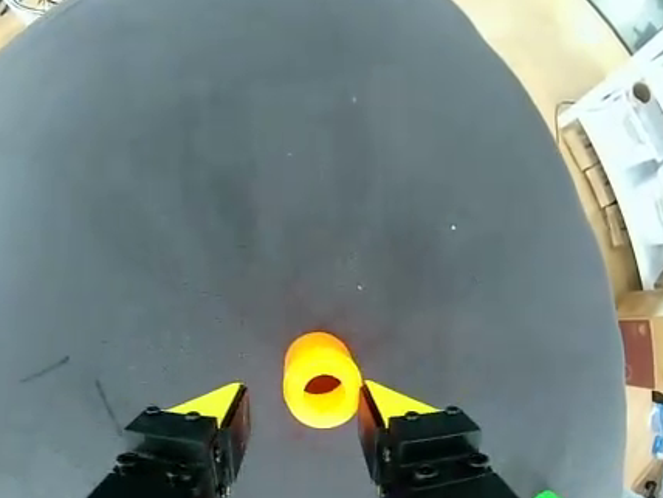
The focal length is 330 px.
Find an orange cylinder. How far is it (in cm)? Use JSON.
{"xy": [321, 387], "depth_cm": 10.8}
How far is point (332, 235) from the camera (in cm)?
16.3
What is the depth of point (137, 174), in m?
0.16
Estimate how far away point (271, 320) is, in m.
0.16
